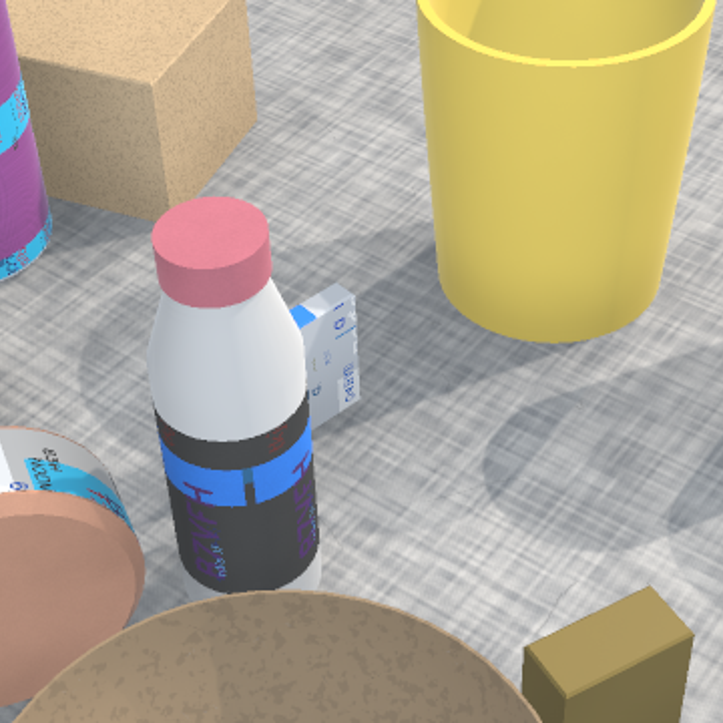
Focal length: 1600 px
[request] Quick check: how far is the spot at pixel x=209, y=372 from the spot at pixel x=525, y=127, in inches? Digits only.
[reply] 5.9
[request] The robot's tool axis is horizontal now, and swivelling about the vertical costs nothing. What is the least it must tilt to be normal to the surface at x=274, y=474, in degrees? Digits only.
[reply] 0
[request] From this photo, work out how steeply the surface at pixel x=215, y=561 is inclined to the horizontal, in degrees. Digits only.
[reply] 90
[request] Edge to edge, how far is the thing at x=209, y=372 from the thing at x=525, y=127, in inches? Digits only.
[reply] 4.3
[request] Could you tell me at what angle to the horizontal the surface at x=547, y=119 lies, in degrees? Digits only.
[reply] 87
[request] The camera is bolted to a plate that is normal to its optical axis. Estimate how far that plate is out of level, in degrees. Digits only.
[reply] 47
